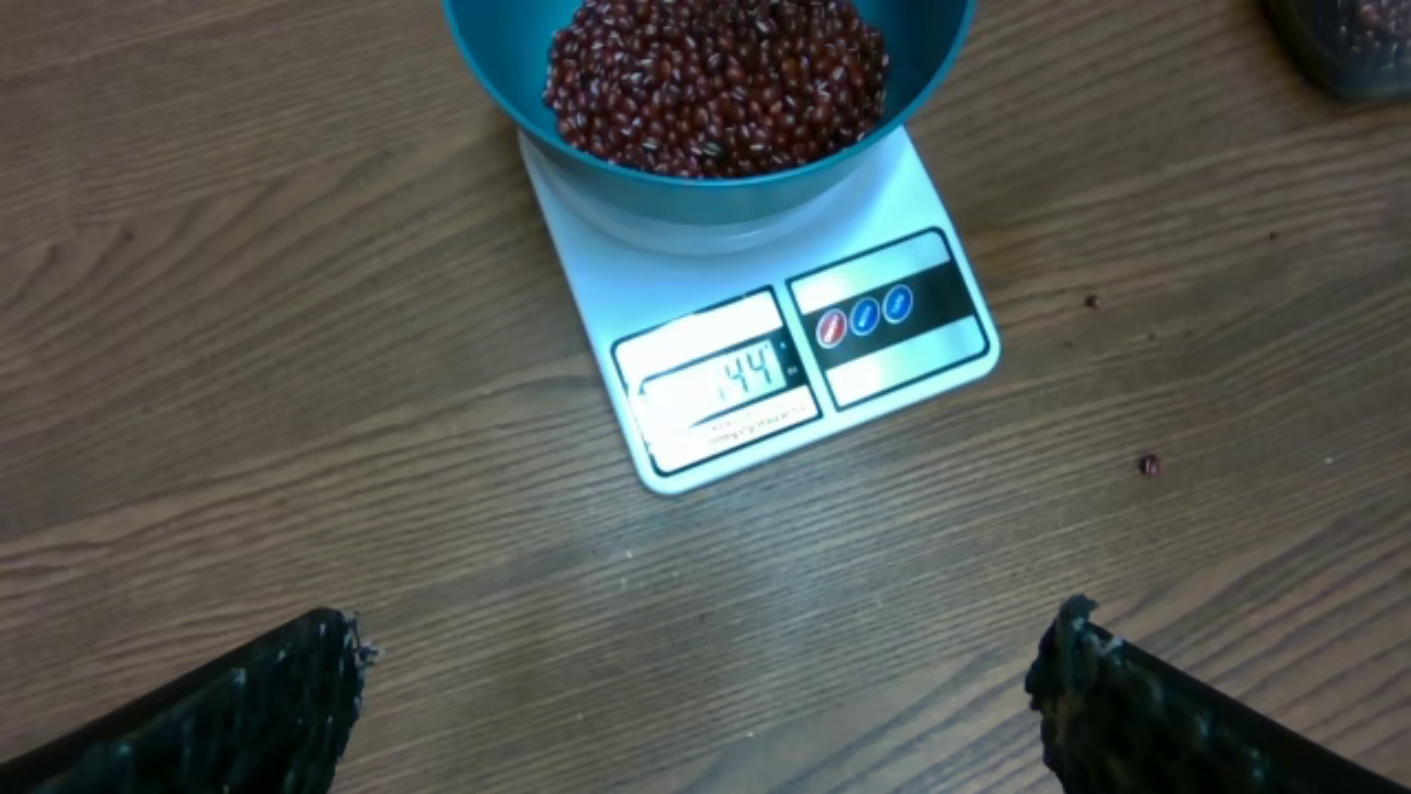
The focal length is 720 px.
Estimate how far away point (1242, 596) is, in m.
0.278
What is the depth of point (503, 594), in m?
0.275
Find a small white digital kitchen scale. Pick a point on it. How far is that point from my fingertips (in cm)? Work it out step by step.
Where the fingertips would meet: at (701, 652), depth ~ 9.5 cm
Small white digital kitchen scale: at (790, 323), depth ~ 28.1 cm
Ahead = object depth - fingertip depth = 28.1 - 9.5 = 18.6 cm
Right of the fingertips ~ 3.3 cm
Down from the fingertips ~ -6.3 cm
Straight-line distance = sqrt(ahead**2 + right**2 + down**2) = sqrt(18.6**2 + 3.3**2 + (-6.3)**2) = 19.9 cm
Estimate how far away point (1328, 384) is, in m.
0.298
